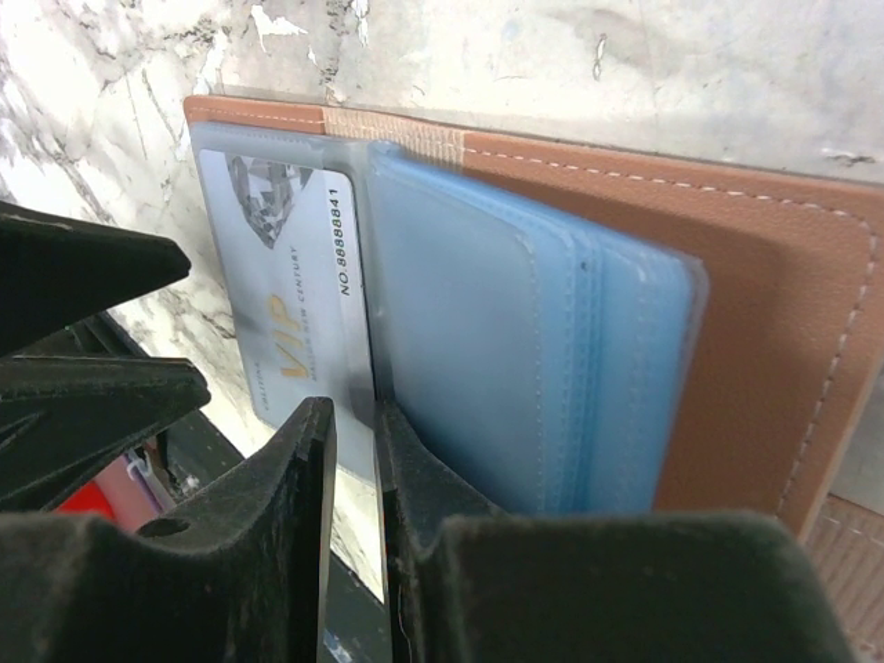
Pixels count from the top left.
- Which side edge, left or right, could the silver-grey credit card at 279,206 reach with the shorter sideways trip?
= left
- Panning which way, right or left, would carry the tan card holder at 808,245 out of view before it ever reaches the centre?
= left
